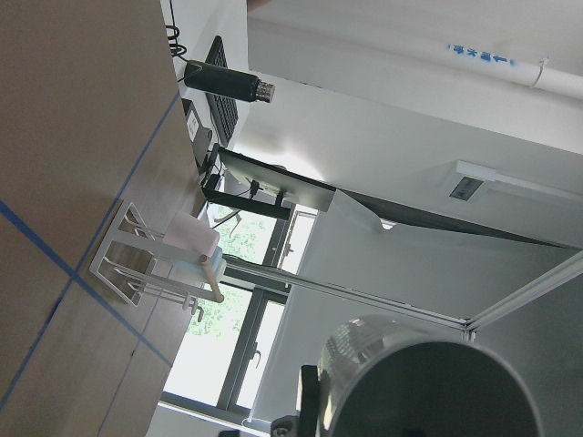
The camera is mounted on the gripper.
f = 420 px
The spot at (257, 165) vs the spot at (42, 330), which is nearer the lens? The spot at (42, 330).
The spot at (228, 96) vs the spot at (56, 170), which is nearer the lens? The spot at (56, 170).
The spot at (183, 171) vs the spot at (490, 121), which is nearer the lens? The spot at (183, 171).
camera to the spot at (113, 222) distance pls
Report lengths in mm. 701 millimeters.
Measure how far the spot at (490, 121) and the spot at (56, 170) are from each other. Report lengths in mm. 2329 millimeters.
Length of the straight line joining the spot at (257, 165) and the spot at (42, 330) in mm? 618 millimeters.
